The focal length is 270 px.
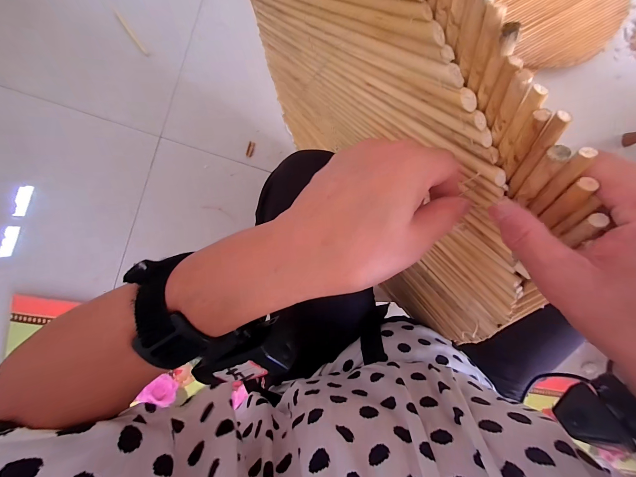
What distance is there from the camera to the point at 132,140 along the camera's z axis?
1270mm

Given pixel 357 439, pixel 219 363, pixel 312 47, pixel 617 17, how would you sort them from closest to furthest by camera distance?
pixel 219 363, pixel 357 439, pixel 312 47, pixel 617 17

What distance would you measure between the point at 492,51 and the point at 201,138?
71.6cm

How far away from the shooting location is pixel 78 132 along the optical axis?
1019 millimetres

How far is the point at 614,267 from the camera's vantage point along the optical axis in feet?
0.40

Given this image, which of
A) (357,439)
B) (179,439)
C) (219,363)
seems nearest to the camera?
(219,363)

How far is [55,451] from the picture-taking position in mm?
148

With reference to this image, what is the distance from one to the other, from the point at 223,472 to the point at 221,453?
1.7 centimetres

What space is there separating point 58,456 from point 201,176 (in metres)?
0.66

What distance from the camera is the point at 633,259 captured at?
0.12m

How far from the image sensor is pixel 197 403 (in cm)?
26.3

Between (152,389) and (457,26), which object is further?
(152,389)

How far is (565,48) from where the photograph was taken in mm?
775

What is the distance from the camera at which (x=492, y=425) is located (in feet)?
0.73

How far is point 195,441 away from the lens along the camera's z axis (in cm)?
23.0

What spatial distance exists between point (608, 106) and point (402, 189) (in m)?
1.20

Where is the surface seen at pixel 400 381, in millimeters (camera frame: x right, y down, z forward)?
(89, 153, 289)

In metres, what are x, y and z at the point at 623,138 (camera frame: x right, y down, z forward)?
(0.942, -0.309, 0.832)

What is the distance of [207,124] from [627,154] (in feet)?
4.23

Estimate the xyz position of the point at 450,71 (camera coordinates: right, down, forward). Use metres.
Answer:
(0.074, -0.093, 0.151)

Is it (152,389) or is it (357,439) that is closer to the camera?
(357,439)

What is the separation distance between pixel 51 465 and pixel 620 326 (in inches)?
11.39
